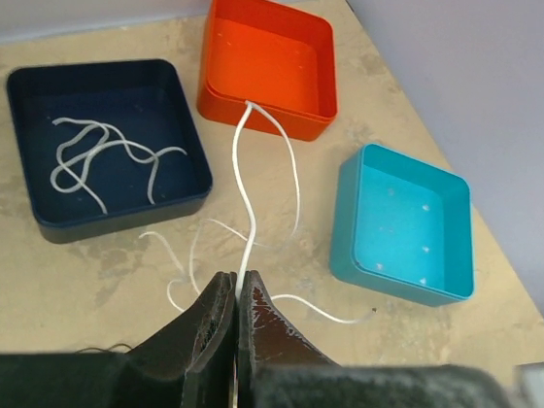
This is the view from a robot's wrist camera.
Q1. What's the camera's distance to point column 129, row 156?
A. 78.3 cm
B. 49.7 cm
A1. B. 49.7 cm

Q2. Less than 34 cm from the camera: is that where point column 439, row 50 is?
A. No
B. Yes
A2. A. No

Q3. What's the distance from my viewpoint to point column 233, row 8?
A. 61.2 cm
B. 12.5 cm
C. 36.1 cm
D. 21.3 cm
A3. A. 61.2 cm

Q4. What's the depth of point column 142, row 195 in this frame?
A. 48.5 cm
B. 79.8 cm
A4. A. 48.5 cm

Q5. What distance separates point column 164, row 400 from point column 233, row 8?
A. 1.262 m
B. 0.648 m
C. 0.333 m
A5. B. 0.648 m

